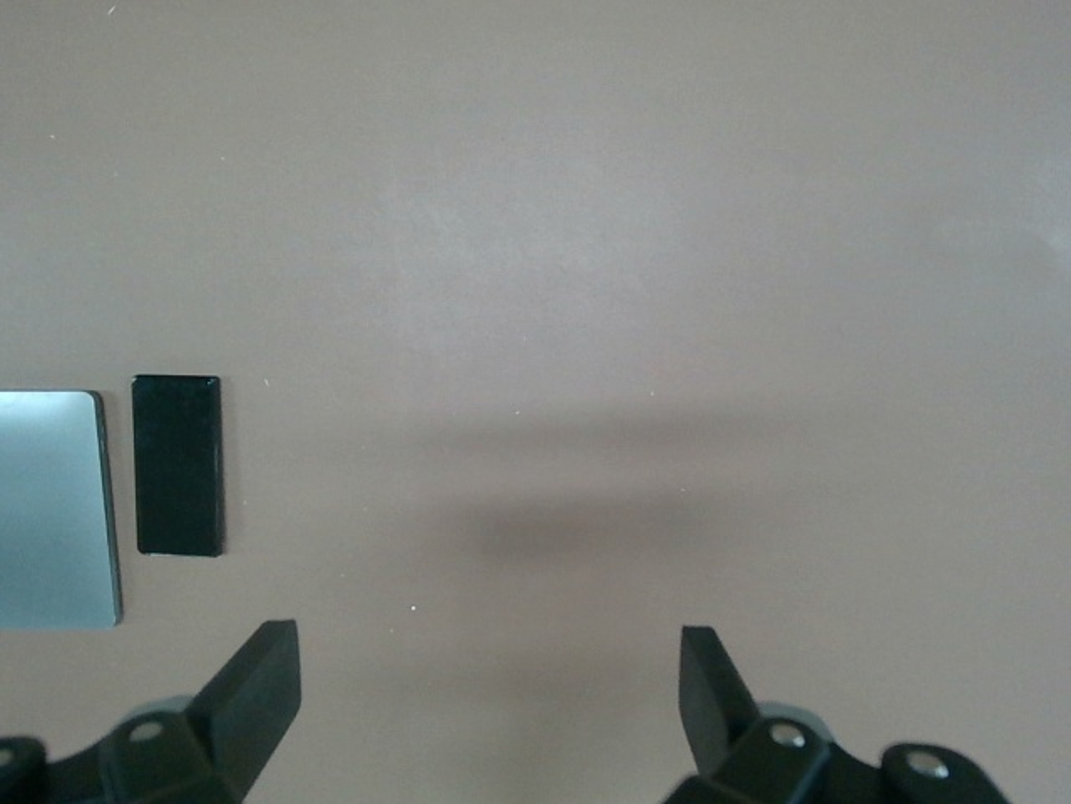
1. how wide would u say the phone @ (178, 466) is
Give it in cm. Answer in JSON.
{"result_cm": 7.5}
